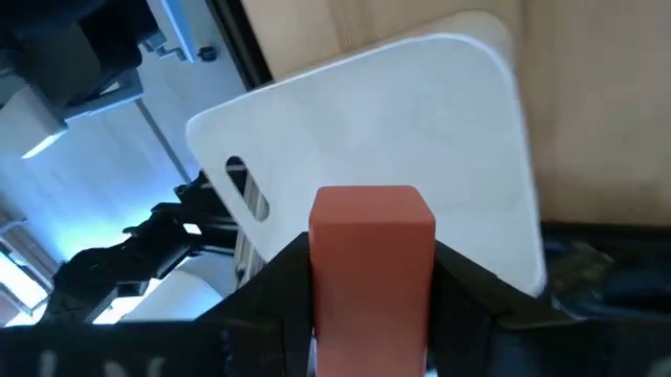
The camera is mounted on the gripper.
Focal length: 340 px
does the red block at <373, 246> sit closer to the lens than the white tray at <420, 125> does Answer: yep
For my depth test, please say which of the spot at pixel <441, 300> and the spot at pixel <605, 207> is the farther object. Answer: the spot at pixel <605, 207>
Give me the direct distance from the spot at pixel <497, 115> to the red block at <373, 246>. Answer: 16.1 cm
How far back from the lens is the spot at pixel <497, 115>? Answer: 20.2 cm
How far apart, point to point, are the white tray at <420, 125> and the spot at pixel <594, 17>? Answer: 10.2 cm
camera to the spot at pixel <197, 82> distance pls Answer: 151.3 cm
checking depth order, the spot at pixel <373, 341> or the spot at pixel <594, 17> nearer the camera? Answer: the spot at pixel <373, 341>
